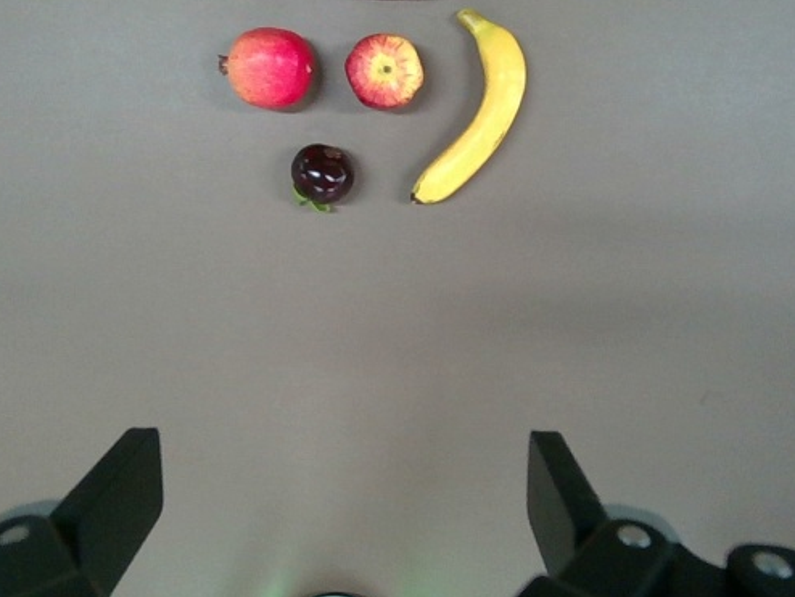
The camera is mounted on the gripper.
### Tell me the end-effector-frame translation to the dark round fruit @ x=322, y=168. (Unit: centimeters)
4.8 cm left, 8.0 cm up, 43.3 cm forward.

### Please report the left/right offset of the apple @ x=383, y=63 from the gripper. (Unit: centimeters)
1.0 cm right.

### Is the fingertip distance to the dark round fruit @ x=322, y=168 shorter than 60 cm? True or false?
True.

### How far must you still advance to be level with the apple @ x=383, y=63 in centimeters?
41.0 cm.

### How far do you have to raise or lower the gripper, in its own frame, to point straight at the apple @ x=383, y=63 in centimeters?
17.3 cm up.

